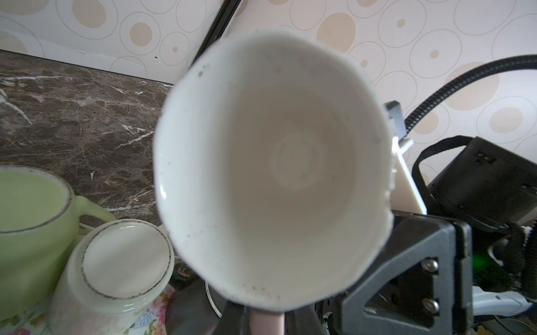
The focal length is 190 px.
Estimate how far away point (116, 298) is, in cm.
14.8
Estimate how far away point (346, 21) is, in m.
0.523
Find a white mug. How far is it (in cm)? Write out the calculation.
Position in the image: (116, 275)
Edges: (72, 252), (141, 312)
Apparent size = √((141 - 72)² + (312 - 252)²) = 91 px
True size ≈ 7.3 cm
Depth = focal length × true size / apparent size = 190 × 7.3 / 91 = 15.2 cm
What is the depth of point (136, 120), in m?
0.418
